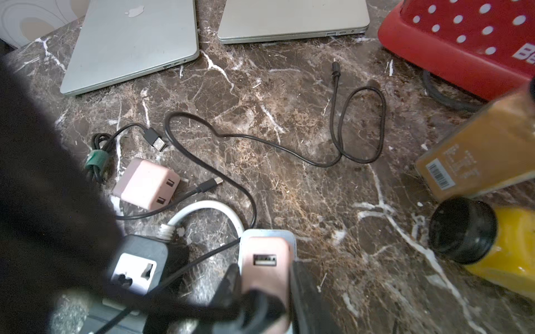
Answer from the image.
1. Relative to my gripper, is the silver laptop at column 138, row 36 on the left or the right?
left
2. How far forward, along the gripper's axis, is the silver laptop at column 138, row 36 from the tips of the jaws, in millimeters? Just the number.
295
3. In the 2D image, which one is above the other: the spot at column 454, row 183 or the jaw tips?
the spot at column 454, row 183
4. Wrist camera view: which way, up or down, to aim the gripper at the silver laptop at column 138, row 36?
up
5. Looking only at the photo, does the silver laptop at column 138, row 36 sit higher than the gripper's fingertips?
yes
